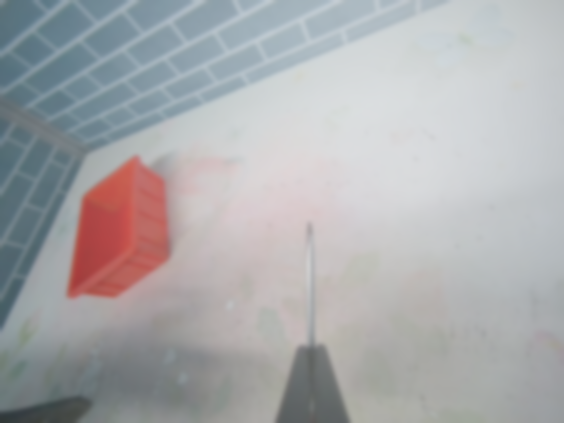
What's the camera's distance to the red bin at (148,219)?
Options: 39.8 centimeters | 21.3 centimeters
39.8 centimeters
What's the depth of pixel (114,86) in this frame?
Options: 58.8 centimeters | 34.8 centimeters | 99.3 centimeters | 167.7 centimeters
58.8 centimeters
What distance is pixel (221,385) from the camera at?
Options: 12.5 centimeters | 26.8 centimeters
26.8 centimeters
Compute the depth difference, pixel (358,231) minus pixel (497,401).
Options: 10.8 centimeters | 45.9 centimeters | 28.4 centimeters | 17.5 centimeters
10.8 centimeters
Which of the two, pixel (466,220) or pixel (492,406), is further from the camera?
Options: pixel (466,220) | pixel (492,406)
pixel (466,220)
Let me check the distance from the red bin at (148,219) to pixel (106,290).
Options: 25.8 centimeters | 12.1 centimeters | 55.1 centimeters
12.1 centimeters
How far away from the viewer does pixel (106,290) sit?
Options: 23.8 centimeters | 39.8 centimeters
39.8 centimeters
